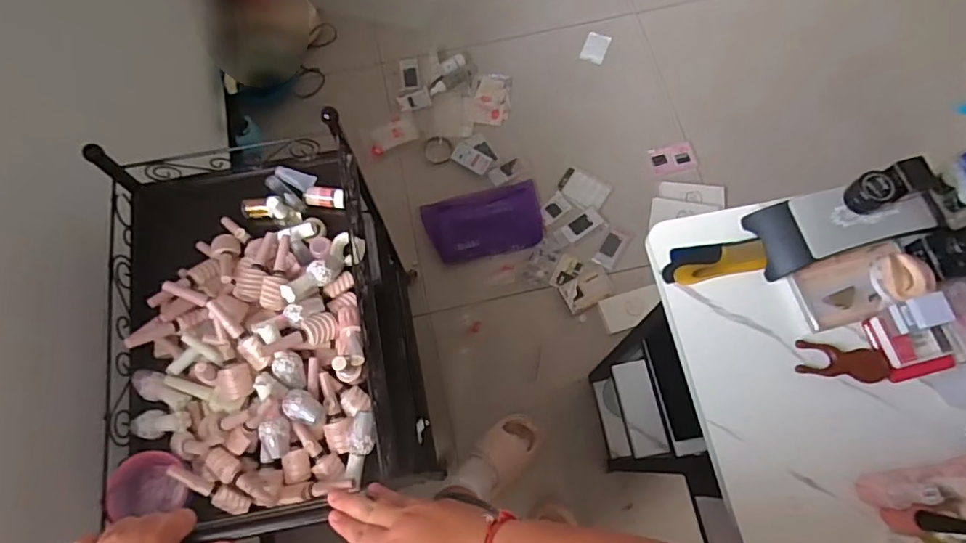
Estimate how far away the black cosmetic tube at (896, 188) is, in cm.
60.2
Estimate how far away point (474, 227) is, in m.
1.398
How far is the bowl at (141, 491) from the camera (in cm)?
67.1
